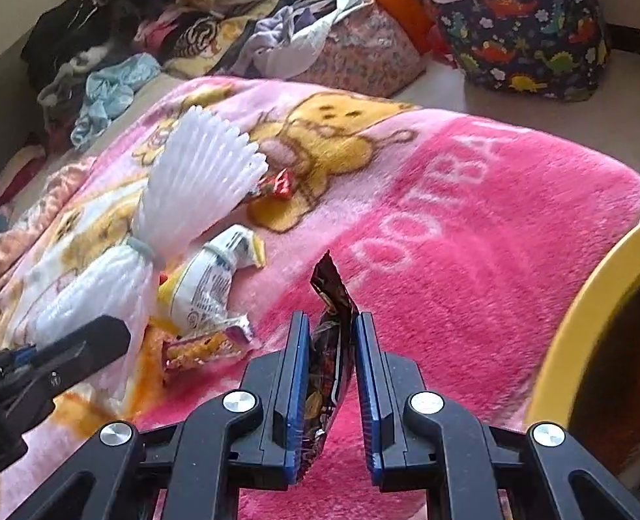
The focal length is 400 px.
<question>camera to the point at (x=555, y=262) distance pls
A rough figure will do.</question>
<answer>8 in.</answer>
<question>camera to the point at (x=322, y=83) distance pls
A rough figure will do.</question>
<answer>50 in.</answer>
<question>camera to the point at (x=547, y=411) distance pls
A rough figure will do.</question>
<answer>5 in.</answer>
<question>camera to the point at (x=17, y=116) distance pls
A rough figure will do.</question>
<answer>62 in.</answer>
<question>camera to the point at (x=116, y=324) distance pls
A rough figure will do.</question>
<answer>6 in.</answer>
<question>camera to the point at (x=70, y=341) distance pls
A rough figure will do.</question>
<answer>5 in.</answer>
